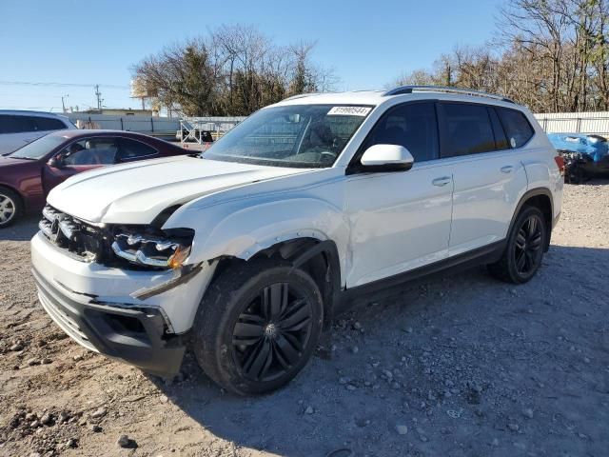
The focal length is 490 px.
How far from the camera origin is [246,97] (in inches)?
1642

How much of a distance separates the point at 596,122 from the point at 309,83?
23.6 meters

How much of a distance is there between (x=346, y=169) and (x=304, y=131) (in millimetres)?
634

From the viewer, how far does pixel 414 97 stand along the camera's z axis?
386 cm

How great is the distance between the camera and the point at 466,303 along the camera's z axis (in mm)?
4543

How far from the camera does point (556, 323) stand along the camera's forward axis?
4137mm

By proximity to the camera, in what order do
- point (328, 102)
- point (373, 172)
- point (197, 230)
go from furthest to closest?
point (328, 102) → point (373, 172) → point (197, 230)

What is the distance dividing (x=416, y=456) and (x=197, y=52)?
1727 inches

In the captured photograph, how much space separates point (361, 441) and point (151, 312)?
1.30m

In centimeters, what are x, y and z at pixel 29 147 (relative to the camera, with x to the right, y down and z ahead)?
(-455, -135, 808)

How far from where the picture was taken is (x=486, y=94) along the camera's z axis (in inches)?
187

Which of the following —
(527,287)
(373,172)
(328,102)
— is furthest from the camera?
(527,287)

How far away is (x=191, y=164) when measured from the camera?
12.2ft

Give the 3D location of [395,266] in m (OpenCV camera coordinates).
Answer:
(0.67, 0.28, 3.61)

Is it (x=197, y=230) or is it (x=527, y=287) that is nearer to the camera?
(x=197, y=230)

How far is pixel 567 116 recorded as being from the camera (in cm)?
2228

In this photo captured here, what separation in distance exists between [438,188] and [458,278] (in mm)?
1751

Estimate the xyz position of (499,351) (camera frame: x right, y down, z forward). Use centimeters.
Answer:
(145, 92, 363)

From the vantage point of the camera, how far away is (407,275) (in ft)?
12.2

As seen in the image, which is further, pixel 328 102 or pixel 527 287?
pixel 527 287

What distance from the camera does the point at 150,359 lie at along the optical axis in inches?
100.0

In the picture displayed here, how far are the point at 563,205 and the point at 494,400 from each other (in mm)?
7911

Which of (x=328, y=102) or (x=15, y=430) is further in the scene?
(x=328, y=102)
